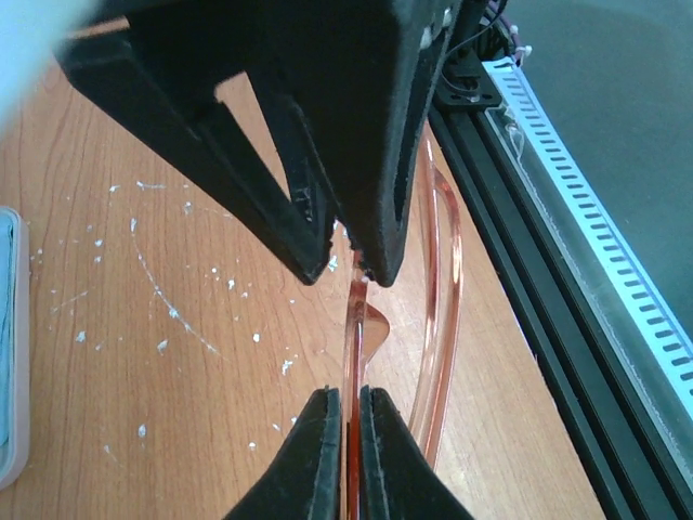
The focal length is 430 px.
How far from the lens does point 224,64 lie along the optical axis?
82 millimetres

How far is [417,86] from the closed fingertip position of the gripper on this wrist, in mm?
77

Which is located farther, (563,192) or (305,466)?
(563,192)

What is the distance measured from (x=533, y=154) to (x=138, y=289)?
35.7cm

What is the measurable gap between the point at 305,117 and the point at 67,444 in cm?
23.9

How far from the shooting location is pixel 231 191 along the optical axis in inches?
3.55

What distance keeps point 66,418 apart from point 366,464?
0.229m

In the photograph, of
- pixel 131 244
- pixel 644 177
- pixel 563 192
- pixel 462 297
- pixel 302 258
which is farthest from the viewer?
pixel 644 177

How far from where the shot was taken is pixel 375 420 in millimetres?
76

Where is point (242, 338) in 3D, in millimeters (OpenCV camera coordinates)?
(-63, 48, 266)

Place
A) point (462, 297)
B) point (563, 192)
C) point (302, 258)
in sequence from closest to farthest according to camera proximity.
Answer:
point (302, 258), point (462, 297), point (563, 192)

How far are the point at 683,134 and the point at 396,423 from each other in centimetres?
56.4

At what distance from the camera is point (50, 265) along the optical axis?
26.5 cm

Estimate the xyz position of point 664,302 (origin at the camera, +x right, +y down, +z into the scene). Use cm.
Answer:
(26.1, 3.4, 34.0)

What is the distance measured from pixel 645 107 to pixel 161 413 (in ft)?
1.872

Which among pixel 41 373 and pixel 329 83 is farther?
pixel 41 373

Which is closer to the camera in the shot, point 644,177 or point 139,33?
point 139,33

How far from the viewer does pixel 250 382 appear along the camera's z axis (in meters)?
0.254

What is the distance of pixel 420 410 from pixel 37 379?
22.2 cm

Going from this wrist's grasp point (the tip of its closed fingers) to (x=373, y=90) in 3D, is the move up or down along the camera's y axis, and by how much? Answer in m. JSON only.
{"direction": "up", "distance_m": 0.059}

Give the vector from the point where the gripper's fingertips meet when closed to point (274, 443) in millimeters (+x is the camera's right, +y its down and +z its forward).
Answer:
(-40, 69, 145)

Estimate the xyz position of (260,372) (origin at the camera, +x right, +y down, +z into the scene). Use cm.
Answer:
(-5.0, 6.7, 25.8)

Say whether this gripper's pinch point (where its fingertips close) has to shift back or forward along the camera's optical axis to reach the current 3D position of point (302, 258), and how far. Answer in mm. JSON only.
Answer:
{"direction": "forward", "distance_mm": 18}

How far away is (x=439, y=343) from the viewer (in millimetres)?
288

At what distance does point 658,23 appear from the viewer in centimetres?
58.9

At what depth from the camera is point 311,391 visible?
0.258 m

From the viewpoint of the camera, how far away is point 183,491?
220mm
